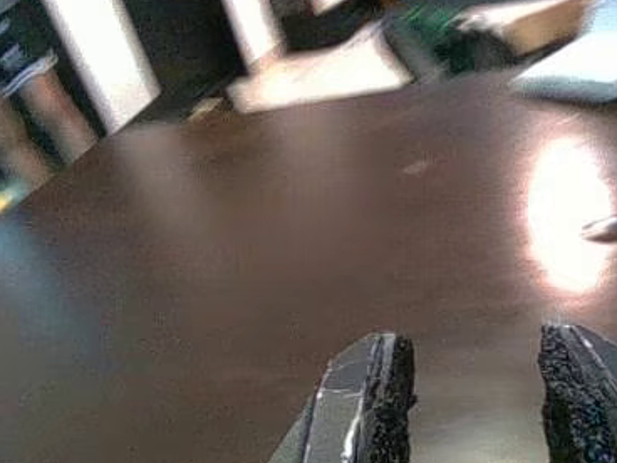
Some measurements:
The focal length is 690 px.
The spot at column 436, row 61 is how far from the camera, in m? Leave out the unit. 1.082
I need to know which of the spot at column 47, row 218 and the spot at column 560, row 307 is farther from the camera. spot at column 47, row 218
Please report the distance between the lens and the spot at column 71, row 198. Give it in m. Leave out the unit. 0.879
